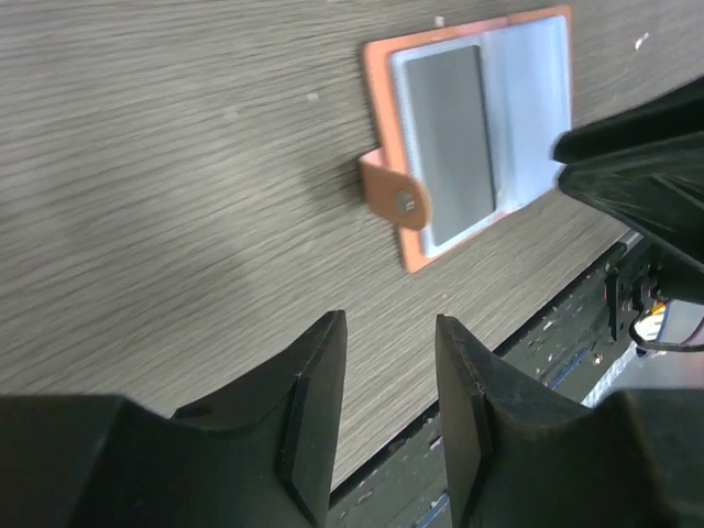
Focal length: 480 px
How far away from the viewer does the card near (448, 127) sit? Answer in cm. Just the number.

22.2

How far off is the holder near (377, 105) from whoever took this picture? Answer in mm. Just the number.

198

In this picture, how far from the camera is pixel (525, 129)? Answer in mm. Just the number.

260

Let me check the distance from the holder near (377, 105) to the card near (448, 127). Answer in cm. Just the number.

4.2

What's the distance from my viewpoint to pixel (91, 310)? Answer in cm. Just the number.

15.2

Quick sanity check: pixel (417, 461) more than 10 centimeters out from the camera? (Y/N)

Y.

